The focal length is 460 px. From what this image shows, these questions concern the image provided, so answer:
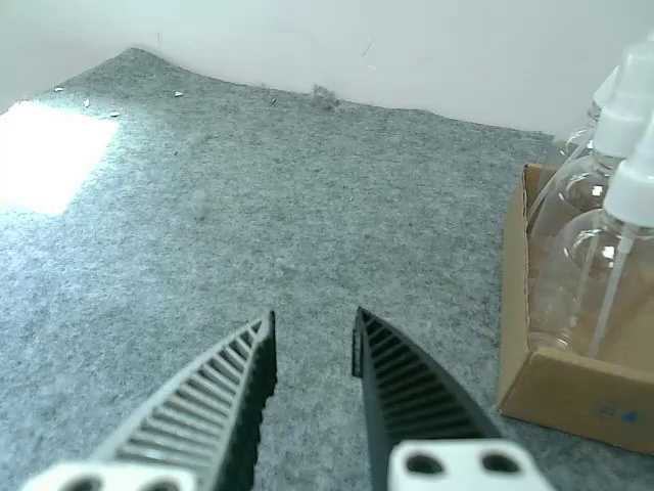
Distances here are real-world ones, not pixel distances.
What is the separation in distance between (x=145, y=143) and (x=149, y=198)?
7.7cm

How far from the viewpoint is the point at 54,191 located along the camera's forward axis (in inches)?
15.13

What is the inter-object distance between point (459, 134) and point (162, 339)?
13.52 inches

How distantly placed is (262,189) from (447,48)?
10.28 inches

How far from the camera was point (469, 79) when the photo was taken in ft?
1.623

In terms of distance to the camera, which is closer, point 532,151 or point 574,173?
point 574,173

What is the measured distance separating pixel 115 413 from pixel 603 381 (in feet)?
0.801

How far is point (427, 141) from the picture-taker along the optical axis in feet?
1.493

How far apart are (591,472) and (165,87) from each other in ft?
1.659

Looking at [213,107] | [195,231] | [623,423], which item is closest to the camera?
[623,423]

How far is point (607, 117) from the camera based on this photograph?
0.669ft

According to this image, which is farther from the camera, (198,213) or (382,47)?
(382,47)

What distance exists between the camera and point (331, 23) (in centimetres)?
50.4

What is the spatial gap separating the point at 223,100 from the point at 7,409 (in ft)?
1.152

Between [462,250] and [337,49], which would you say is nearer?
[462,250]

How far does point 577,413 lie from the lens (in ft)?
0.752

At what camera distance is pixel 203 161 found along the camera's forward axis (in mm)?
404

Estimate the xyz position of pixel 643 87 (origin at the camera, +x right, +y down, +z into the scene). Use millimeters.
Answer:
(135, -69, 195)

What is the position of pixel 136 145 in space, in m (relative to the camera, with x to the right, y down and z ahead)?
(-0.175, -0.095, 0.427)

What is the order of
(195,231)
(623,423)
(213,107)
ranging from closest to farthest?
(623,423)
(195,231)
(213,107)

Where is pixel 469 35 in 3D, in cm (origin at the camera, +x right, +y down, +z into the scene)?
(14.5, -21.5, 46.5)

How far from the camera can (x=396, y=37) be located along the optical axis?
1.609 feet

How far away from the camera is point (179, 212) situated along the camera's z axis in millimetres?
361
